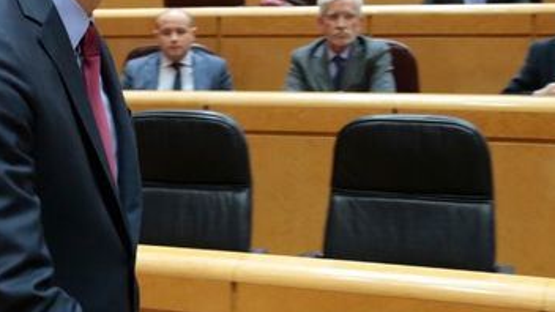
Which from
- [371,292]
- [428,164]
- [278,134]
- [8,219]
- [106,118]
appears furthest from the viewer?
[278,134]

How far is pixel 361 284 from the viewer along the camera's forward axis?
1451 millimetres

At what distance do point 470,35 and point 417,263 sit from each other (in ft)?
4.52

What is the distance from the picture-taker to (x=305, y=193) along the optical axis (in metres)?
2.49

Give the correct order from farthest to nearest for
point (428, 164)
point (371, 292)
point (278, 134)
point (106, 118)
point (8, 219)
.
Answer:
point (278, 134) > point (428, 164) > point (371, 292) > point (106, 118) > point (8, 219)

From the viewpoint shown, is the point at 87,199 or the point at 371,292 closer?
the point at 87,199

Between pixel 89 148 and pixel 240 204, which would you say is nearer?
pixel 89 148

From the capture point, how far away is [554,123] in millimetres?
2284

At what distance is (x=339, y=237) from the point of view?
201 cm

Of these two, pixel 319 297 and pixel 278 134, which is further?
pixel 278 134

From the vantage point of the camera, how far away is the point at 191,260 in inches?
61.1

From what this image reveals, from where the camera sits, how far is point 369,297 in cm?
144

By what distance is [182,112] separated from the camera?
82.7 inches

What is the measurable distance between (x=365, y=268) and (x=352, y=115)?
3.14 ft

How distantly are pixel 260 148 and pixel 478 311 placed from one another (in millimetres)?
1176

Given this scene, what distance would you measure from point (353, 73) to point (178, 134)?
0.87 meters

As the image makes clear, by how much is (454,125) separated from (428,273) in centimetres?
55

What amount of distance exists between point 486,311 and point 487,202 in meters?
0.60

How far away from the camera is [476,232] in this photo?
1.95 meters

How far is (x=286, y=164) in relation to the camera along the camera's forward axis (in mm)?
2495

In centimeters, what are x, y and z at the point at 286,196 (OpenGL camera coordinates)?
(2, -10, -251)

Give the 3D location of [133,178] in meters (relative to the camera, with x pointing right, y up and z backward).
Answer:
(-0.11, -0.02, -0.77)

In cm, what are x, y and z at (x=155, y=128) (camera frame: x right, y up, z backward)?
(-26, 6, -210)
